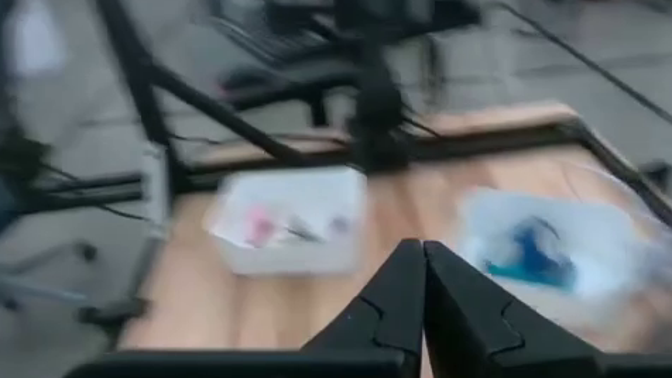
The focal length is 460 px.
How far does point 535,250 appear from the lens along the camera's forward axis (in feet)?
1.71

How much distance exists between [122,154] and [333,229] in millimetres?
2582

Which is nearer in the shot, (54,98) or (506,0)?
(54,98)

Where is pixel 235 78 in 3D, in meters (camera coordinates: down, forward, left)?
(-0.250, 1.053, 0.224)

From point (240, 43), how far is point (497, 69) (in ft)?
8.93

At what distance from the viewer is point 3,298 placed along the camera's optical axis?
6.384ft

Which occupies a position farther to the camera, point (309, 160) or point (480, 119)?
point (480, 119)

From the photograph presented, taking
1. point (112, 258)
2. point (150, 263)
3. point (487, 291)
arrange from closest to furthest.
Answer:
1. point (487, 291)
2. point (150, 263)
3. point (112, 258)

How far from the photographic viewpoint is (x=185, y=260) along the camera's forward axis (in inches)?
26.81

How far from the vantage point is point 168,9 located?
12.113 ft

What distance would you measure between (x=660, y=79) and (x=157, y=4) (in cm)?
385.9

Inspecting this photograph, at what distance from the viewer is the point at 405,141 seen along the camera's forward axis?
82.5cm

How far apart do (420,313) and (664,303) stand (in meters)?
0.58

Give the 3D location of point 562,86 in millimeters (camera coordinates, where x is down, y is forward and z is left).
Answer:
(-731, 3114, -1621)

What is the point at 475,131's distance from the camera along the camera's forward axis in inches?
34.27

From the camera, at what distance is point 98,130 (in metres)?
3.24

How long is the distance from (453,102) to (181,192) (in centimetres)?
260.5

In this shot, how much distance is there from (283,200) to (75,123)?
125.74 inches

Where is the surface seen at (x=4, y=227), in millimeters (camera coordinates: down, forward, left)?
(120, 1522, 1023)

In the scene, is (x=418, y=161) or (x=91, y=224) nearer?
(x=418, y=161)

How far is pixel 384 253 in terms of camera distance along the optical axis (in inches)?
25.19

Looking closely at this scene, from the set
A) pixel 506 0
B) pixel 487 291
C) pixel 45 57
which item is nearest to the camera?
pixel 487 291

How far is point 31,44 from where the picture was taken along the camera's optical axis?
4.03m
